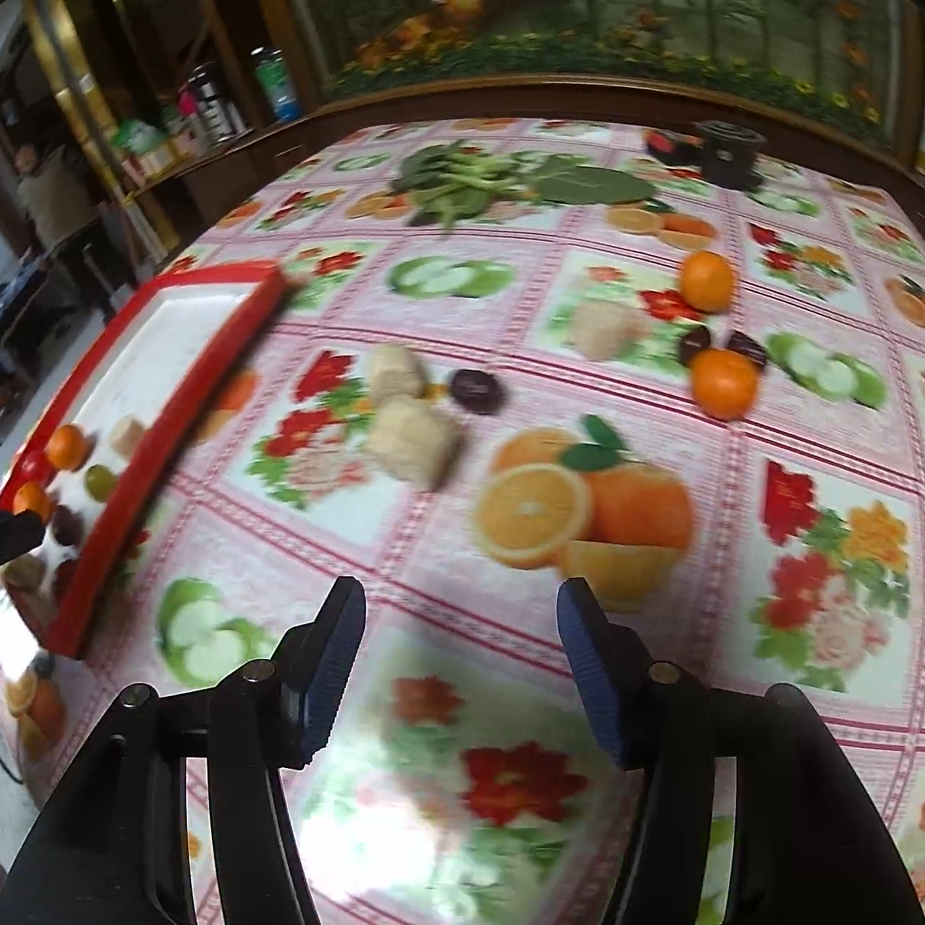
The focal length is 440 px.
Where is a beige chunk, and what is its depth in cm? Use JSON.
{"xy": [414, 440], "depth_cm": 16.1}
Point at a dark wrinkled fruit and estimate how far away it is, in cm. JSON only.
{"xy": [473, 389], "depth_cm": 18.7}
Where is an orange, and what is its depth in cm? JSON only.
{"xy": [722, 379], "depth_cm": 15.8}
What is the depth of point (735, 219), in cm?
25.9
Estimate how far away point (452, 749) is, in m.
0.129
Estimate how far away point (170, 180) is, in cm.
130.3
